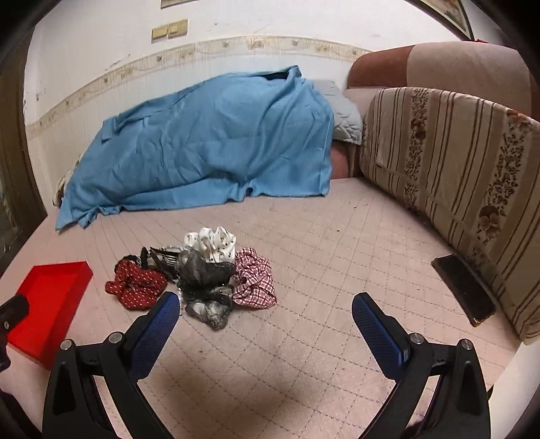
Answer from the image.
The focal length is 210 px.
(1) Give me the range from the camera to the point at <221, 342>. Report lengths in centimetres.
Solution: About 22.3 cm.
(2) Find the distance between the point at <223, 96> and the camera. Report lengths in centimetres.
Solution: About 50.8 cm.
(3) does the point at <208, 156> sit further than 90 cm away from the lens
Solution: No.
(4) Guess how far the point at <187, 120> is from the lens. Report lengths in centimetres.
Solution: About 49.6 cm.
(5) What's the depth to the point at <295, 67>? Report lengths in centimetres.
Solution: About 63.5 cm.
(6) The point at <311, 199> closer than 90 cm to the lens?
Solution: Yes.
